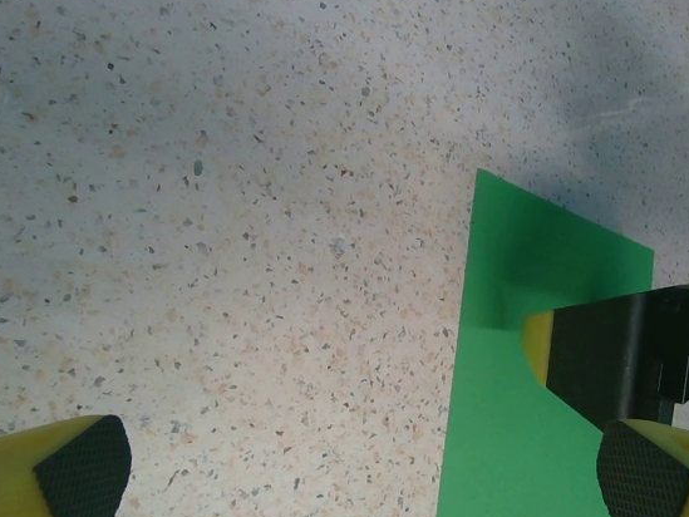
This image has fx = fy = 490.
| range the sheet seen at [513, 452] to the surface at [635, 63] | 29 cm |
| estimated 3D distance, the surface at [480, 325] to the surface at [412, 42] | 14 cm |
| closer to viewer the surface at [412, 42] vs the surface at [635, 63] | The surface at [412, 42] |
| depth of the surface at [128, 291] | 16 cm |
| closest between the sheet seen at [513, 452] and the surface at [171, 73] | The surface at [171, 73] |
